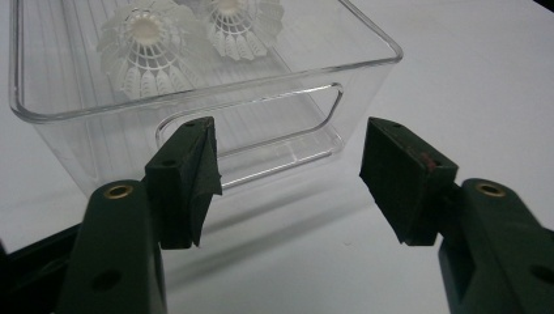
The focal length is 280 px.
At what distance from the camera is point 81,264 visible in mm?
52

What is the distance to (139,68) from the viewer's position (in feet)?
0.633

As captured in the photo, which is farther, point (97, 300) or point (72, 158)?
point (72, 158)

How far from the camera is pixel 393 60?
0.133m

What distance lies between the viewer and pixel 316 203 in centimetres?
16.6

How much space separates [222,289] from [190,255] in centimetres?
2.2

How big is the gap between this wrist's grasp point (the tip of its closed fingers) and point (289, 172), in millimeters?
70

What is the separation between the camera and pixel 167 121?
9.3 cm

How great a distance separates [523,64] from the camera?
33.7 cm

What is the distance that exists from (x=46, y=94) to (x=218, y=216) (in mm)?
135

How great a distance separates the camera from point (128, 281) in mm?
48

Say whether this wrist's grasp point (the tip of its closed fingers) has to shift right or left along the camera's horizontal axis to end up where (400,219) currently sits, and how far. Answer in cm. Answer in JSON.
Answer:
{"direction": "right", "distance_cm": 3.4}

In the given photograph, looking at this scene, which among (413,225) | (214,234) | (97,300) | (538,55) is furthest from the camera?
(538,55)

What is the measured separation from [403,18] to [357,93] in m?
0.276

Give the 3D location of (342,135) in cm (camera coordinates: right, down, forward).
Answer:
(4.2, -1.4, 18.3)

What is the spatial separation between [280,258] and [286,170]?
5.4 cm

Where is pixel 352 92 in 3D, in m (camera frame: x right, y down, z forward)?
(0.037, -0.032, 0.139)

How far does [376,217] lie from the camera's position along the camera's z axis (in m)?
0.169

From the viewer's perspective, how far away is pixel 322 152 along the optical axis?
190mm

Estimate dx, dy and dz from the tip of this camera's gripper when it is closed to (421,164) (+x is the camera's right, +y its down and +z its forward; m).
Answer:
(0.036, 0.007, -0.028)

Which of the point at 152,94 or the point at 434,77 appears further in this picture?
the point at 434,77

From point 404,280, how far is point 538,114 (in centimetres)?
25.2

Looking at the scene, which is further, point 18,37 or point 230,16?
point 230,16

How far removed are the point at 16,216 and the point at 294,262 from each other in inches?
5.21

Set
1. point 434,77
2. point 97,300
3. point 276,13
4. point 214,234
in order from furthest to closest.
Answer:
point 434,77, point 276,13, point 214,234, point 97,300

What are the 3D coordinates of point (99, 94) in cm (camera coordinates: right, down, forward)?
(-11.5, -4.1, 18.3)

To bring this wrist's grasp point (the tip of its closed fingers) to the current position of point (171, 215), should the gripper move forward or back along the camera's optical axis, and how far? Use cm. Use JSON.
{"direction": "back", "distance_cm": 3.0}
